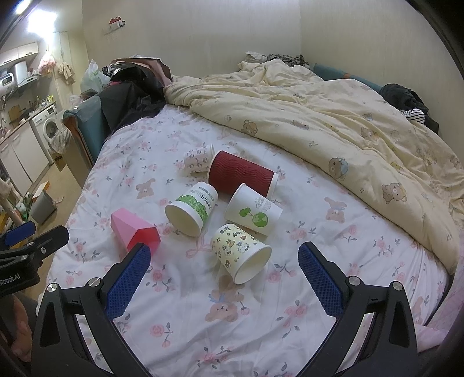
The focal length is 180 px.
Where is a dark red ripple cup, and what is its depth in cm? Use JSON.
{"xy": [229, 170], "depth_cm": 33.9}
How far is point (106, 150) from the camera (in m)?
0.524
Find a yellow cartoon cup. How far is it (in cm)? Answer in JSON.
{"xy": [244, 255], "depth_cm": 21.4}
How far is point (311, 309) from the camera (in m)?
0.191
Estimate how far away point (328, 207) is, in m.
0.315
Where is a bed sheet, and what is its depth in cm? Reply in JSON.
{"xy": [277, 324], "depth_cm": 18.2}
